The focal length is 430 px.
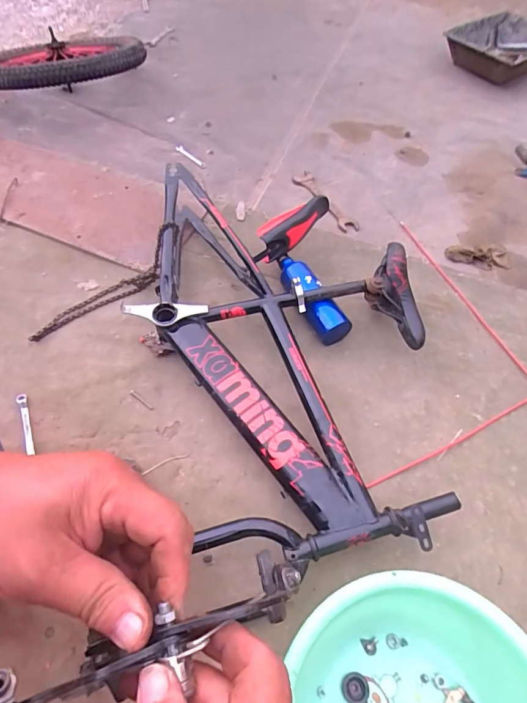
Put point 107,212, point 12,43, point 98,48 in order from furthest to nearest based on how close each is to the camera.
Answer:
point 12,43 > point 98,48 > point 107,212

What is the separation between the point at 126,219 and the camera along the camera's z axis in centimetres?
103.3

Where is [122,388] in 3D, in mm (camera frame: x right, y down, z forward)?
(-263, 69, 813)

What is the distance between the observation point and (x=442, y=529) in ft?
2.344

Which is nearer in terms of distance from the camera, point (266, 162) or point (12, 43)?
point (266, 162)

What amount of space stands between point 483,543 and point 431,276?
572 mm

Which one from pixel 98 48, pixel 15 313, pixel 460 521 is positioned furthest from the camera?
pixel 98 48

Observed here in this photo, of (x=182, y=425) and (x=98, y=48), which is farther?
(x=98, y=48)

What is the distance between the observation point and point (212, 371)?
0.761 meters

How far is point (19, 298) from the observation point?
36.18 inches

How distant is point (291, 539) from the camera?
63.7 centimetres

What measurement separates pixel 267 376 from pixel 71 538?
2.133ft

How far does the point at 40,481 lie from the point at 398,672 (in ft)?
2.058

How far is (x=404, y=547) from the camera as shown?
2.262 feet

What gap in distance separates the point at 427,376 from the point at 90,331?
0.676 meters

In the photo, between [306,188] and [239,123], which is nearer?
[306,188]

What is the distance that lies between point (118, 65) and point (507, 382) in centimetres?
116.2

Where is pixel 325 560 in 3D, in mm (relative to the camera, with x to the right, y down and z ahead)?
(96, 324, 673)

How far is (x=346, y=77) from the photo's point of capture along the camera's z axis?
4.430 feet

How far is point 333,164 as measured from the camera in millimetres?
1155

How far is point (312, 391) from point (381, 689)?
0.429 metres

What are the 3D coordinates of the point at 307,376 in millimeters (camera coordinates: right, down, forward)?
(76, 44, 757)

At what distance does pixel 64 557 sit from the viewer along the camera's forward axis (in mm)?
200
